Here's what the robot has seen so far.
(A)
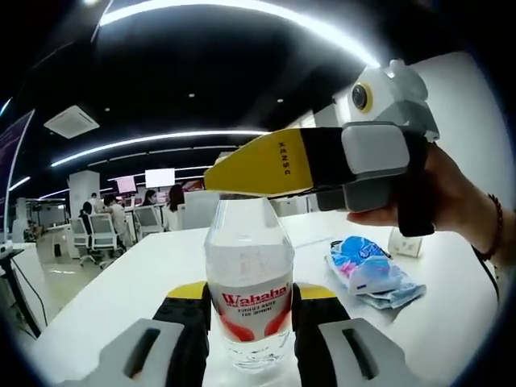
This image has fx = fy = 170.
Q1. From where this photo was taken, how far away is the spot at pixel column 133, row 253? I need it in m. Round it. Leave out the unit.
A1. 0.5

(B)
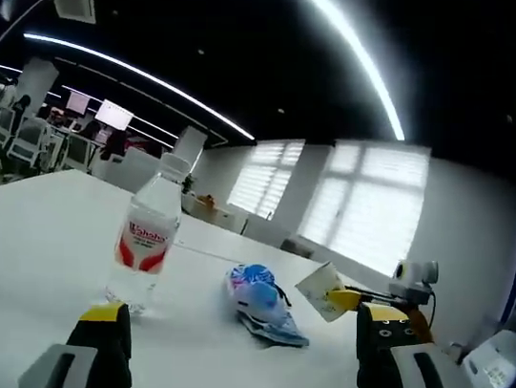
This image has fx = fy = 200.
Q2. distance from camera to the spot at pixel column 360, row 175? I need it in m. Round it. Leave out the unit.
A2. 2.8

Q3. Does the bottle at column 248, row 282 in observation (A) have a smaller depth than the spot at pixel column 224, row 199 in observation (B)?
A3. yes

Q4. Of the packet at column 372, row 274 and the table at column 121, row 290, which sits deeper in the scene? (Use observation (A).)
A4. table

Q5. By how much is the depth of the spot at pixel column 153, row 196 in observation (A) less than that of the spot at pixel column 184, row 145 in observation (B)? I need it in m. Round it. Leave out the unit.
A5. 3.4

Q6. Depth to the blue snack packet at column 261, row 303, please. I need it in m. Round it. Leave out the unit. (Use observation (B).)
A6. 0.3

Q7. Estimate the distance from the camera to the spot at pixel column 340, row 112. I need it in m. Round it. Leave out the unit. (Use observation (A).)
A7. 2.5

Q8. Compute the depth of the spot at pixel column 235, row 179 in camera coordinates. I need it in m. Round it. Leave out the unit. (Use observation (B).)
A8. 5.3

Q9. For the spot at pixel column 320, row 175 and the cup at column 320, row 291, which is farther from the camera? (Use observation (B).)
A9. spot at pixel column 320, row 175

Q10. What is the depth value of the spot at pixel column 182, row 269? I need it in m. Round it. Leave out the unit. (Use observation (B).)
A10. 0.4

